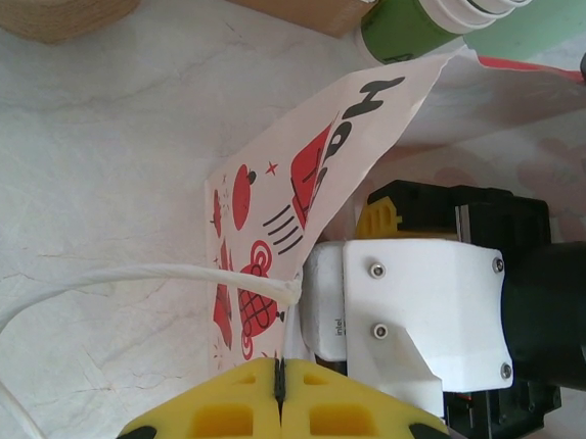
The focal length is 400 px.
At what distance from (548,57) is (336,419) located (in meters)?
0.62

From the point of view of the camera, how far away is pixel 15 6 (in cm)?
21.2

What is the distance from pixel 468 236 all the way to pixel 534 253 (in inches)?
0.95

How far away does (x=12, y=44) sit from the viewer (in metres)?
0.28

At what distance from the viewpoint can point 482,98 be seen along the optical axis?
15.6 cm

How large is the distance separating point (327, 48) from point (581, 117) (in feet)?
0.91

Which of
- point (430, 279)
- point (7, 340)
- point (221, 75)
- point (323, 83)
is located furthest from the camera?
point (323, 83)

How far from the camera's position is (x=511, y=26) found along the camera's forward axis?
42.7 centimetres

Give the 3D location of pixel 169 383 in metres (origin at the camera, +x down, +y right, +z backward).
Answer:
(0.126, -0.095, -0.300)

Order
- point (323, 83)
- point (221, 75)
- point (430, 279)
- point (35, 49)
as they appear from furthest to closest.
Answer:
point (323, 83) > point (221, 75) > point (35, 49) > point (430, 279)

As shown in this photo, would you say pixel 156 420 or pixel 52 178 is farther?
pixel 52 178

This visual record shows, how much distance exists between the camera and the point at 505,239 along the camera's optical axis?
170mm

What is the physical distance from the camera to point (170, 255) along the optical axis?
0.31m

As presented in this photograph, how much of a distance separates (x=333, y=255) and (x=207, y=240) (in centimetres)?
20.2

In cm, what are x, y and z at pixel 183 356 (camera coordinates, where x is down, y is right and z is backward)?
(10.7, -8.5, -30.7)

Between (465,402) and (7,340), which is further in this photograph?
(7,340)

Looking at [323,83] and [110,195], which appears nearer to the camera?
[110,195]

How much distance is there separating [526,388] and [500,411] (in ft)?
0.07

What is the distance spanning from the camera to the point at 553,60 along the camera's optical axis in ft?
1.77

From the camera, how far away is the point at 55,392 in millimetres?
268

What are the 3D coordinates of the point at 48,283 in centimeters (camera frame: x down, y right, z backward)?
(4.5, -17.2, -27.3)

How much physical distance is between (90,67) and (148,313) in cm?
19.2

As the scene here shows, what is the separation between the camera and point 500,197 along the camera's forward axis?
176 millimetres
